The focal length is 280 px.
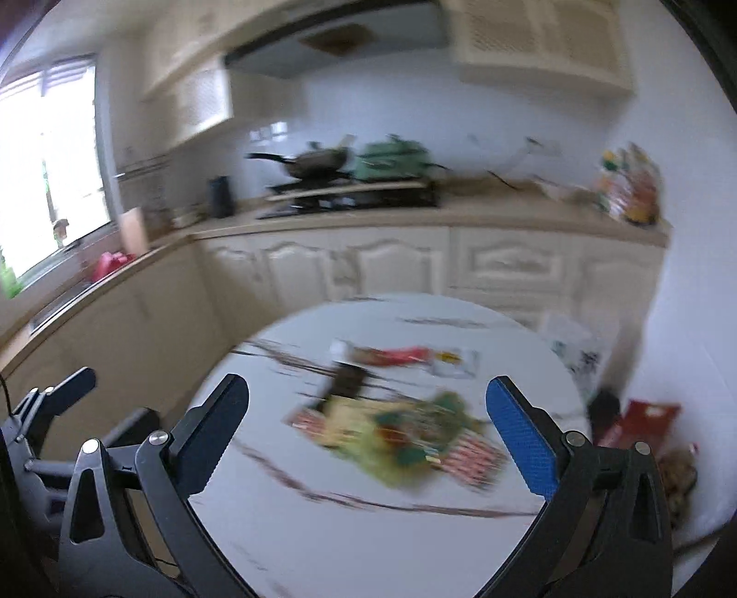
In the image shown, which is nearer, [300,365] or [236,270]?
[300,365]

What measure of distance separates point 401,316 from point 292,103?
1434 mm

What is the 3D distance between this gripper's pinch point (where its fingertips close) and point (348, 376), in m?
0.278

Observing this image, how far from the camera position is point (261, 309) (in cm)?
129.5

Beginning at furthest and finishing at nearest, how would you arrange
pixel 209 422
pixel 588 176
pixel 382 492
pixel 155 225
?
pixel 155 225, pixel 588 176, pixel 382 492, pixel 209 422

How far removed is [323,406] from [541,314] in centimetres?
82.8

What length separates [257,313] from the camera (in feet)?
4.317

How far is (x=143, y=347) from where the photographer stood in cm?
97.4

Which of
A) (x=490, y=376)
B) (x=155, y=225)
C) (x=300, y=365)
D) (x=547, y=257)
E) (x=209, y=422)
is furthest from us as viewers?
(x=155, y=225)

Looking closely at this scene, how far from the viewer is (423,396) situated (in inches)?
13.83

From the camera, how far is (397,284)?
3.237 feet

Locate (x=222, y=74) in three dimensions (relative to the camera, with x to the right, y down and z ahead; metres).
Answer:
(-0.751, -1.156, 1.012)

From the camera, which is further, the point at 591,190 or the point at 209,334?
the point at 209,334

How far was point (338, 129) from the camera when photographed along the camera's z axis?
1.304 metres

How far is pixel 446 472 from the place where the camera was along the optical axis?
0.817 feet

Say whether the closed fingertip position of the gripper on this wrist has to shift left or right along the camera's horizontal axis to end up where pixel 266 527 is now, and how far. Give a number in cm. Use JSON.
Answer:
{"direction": "left", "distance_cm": 10.4}

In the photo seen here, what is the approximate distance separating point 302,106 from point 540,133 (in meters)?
1.231

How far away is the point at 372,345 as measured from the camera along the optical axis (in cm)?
46.0

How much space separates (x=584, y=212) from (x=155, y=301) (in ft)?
5.868

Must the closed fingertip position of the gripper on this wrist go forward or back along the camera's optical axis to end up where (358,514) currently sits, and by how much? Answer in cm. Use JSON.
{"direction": "forward", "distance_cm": 9.2}

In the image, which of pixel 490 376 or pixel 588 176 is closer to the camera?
pixel 490 376

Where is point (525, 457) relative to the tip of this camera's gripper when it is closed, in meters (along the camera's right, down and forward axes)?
(0.050, 0.015, -0.059)

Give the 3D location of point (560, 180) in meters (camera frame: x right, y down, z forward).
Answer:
(0.922, -0.546, 1.038)

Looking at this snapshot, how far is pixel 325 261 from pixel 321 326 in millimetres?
552

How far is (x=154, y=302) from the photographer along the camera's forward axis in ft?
3.401

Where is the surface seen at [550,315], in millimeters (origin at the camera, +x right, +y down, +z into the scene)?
(636, 71, 837)

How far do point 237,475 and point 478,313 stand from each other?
0.464 meters
